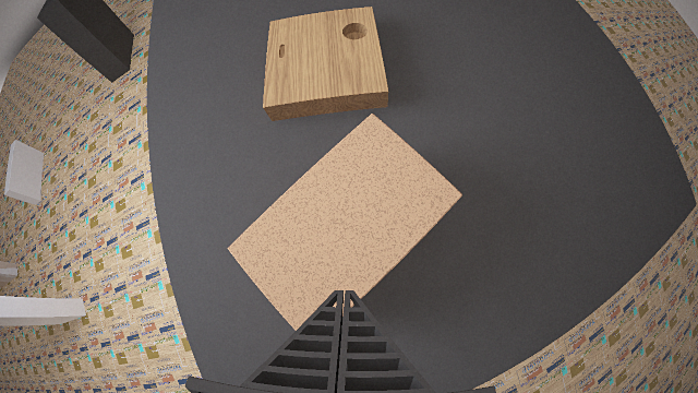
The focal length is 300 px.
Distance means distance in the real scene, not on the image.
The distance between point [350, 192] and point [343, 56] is 18.2 centimetres.
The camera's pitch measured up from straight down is 15°.
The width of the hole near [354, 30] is 3.0 centimetres.
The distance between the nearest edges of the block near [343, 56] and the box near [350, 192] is 5.9 centimetres.
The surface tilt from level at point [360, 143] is 0°.
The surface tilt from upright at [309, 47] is 90°.
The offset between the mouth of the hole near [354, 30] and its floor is 1.6 centimetres.
